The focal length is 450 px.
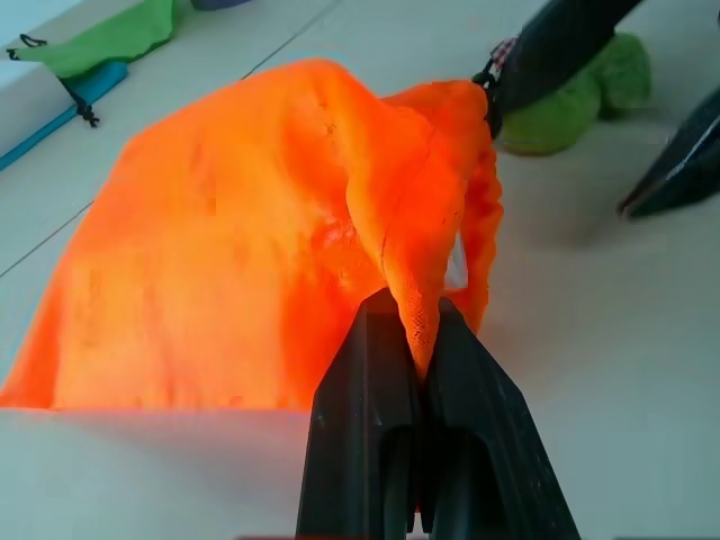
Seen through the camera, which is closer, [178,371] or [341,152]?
[341,152]

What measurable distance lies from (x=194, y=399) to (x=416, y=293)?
0.104 meters

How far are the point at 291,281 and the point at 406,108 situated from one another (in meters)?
0.056

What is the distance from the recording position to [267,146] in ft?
0.422

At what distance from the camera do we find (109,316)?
0.163 meters

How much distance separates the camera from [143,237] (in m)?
0.160

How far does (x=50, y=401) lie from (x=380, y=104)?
16.5cm

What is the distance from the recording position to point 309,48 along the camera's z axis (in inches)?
12.40

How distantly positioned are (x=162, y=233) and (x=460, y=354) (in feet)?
0.408

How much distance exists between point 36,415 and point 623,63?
272mm

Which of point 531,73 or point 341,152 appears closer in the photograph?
point 341,152

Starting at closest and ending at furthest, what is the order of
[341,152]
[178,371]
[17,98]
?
[341,152]
[178,371]
[17,98]

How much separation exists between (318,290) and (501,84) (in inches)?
3.85

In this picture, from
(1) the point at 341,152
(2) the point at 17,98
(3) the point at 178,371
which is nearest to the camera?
(1) the point at 341,152

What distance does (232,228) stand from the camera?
141mm

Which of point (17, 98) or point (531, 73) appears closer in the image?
point (531, 73)

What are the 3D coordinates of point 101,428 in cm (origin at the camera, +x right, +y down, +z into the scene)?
(-9.1, 5.5, 15.5)

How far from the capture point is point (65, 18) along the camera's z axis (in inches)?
20.44

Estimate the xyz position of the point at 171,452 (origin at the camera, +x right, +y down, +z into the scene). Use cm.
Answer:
(-6.1, 5.8, 14.2)

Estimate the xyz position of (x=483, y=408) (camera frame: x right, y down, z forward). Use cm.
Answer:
(1.7, 1.9, 6.2)

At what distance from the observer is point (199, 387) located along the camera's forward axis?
0.145m

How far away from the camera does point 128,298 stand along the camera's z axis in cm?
16.0

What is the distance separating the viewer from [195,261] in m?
0.148
